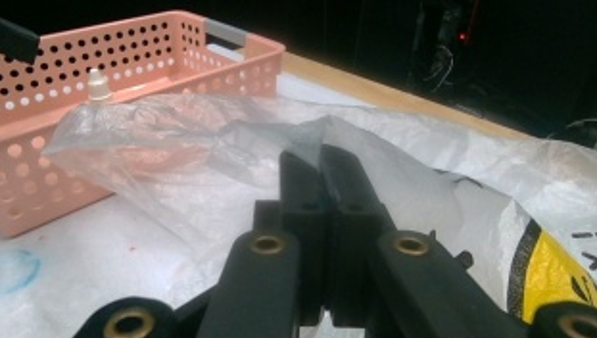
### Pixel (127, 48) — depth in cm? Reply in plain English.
In camera coordinates, pixel (127, 48) has a depth of 49.4 centimetres.

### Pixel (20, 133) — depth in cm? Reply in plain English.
In camera coordinates, pixel (20, 133) has a depth of 26.4 centimetres.

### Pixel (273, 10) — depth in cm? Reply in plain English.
In camera coordinates, pixel (273, 10) has a depth of 141.1 centimetres.

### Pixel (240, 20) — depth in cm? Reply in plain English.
In camera coordinates, pixel (240, 20) has a depth of 129.8 centimetres.

